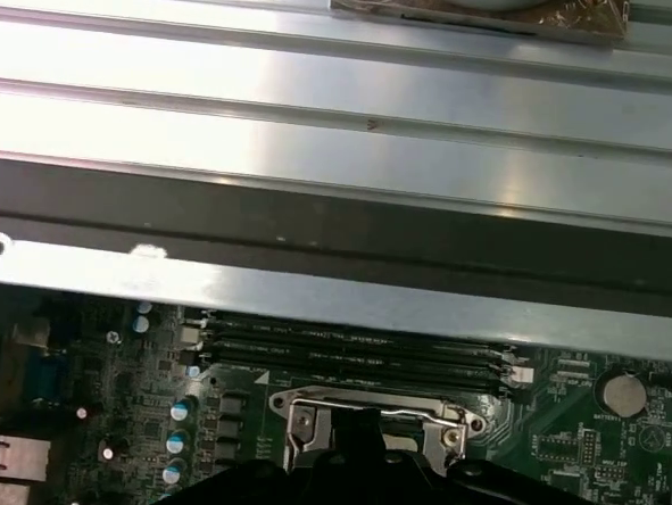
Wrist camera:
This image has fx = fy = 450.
Estimate the distance that separates the spot at pixel (x=54, y=481) and the spot at pixel (x=463, y=282). Report lengths in inches. No need to be exact.
=> The distance is about 9 inches.
What is the distance between the camera and the spot at pixel (x=525, y=118) in inches? No need to be exact.
=> Roughly 10 inches from the viewpoint.
Need the farther of the spot at pixel (x=263, y=77) and the spot at pixel (x=463, y=282) from the camera.
=> The spot at pixel (x=263, y=77) is further.
Between the spot at pixel (x=54, y=481) and the spot at pixel (x=133, y=108), which is at greater depth?
=> It would be the spot at pixel (x=133, y=108).
Along the viewing direction, how far away is the spot at pixel (x=606, y=425) in inches? No need to be exact.
=> Looks like 8 inches.
